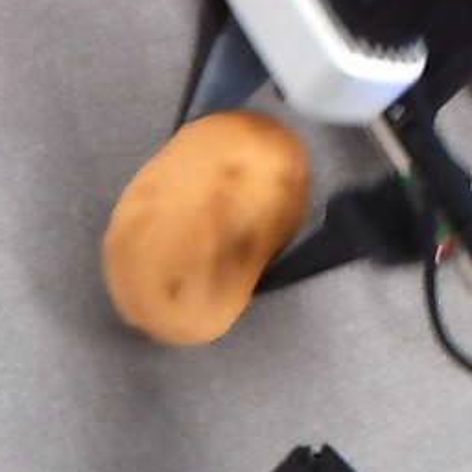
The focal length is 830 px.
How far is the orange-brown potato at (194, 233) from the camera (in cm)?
30.0
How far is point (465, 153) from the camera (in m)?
0.363
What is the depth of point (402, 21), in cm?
19.5
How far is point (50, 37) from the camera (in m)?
0.367
